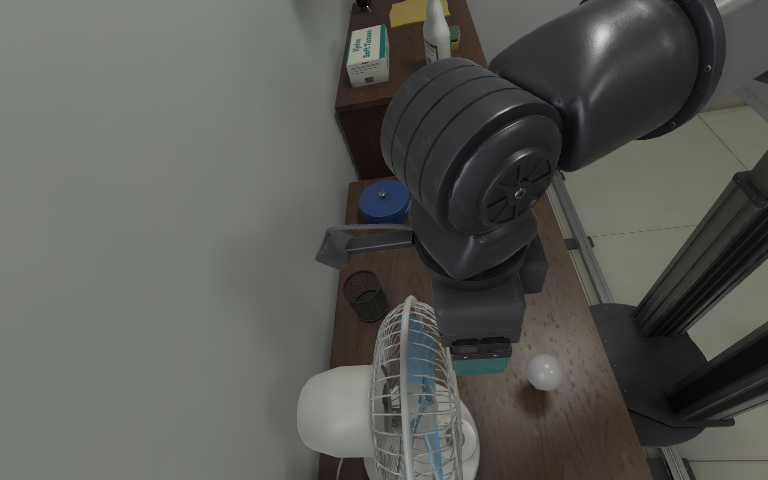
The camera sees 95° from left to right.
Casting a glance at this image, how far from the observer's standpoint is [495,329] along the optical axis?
0.732 feet

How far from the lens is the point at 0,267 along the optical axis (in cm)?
23.6

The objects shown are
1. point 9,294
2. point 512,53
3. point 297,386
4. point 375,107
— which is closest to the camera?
point 512,53

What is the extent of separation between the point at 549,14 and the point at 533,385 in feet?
5.620

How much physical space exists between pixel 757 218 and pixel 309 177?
2.953 feet

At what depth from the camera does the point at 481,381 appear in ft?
2.241

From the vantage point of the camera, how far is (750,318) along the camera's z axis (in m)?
1.329

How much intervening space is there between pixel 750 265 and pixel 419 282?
756 mm

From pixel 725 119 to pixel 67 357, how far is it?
278.0 cm

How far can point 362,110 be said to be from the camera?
1.063 meters

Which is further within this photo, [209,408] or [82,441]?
[209,408]

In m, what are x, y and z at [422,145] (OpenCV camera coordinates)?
(0.016, -0.039, 0.148)

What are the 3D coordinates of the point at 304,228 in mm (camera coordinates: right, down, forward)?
(-168, -24, 749)

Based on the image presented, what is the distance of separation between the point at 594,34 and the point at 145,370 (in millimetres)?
419

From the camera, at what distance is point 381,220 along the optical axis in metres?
0.938

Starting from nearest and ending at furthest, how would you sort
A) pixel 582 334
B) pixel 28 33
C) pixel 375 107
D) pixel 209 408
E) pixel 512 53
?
1. pixel 512 53
2. pixel 28 33
3. pixel 209 408
4. pixel 582 334
5. pixel 375 107

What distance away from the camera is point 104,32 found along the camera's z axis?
334 millimetres

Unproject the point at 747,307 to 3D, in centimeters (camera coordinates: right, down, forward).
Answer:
(138.6, 25.7, 135.3)

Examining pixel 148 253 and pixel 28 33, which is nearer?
pixel 28 33

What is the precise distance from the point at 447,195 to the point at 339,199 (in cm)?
90.1

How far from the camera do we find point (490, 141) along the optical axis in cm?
13.2

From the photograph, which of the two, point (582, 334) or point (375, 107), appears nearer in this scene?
point (582, 334)

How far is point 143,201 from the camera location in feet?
1.163
